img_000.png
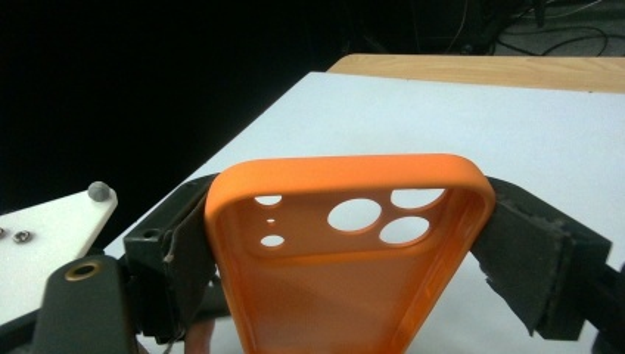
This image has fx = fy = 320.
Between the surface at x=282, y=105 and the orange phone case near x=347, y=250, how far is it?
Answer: 17.8 inches
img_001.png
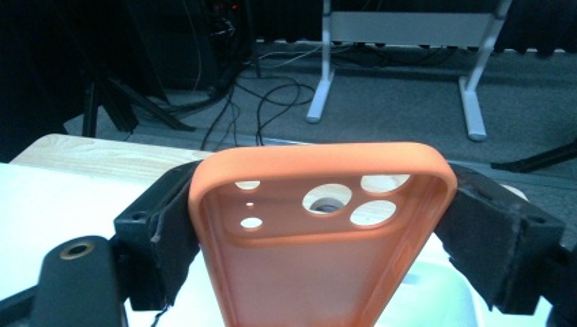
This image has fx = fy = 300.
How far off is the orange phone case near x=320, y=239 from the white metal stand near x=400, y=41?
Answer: 63.5 inches
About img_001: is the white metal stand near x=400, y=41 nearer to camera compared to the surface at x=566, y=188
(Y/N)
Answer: N
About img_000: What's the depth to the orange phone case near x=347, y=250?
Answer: 3.7 inches
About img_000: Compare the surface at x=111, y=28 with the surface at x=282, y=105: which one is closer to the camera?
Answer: the surface at x=282, y=105
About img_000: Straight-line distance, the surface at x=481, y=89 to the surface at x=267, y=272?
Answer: 14.6 inches
